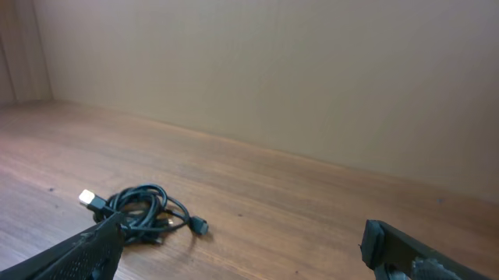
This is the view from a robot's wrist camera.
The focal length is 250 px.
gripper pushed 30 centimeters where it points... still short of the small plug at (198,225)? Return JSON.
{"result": false}
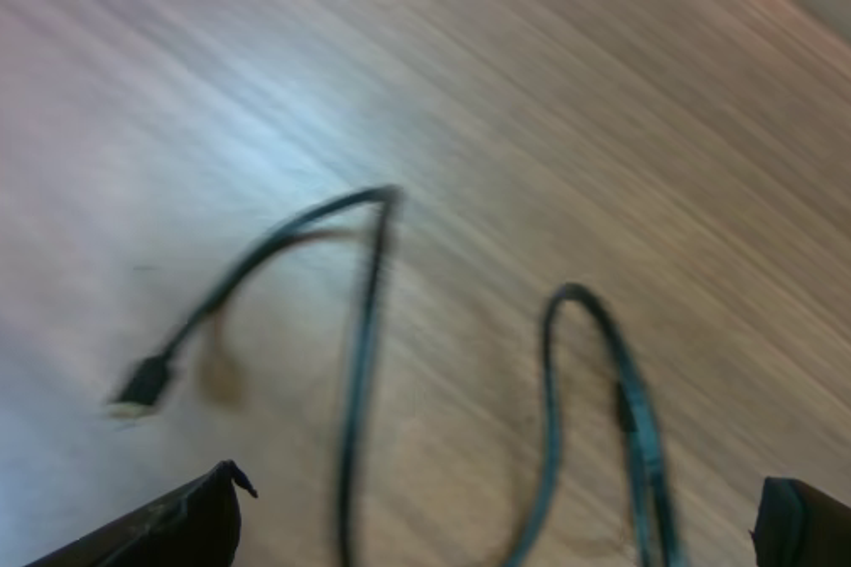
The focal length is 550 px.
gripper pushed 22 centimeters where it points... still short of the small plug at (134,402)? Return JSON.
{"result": false}
